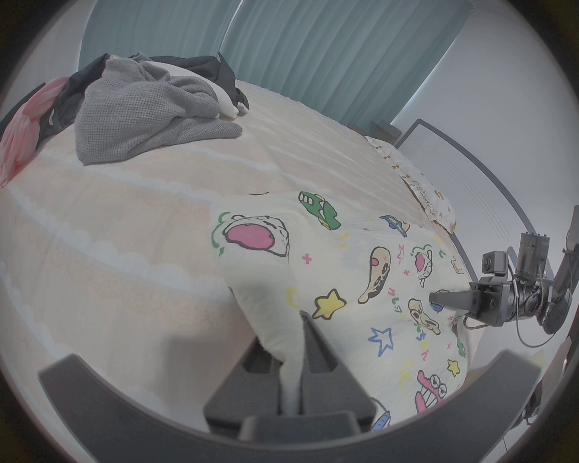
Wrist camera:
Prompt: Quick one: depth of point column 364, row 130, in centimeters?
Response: 138 cm

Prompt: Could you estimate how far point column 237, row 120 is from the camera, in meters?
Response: 0.26 m

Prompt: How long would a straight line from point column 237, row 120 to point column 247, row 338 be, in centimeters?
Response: 34 cm

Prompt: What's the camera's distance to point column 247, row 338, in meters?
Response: 0.08 m

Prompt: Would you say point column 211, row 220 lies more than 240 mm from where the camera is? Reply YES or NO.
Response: NO

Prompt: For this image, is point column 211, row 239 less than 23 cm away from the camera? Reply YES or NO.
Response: YES

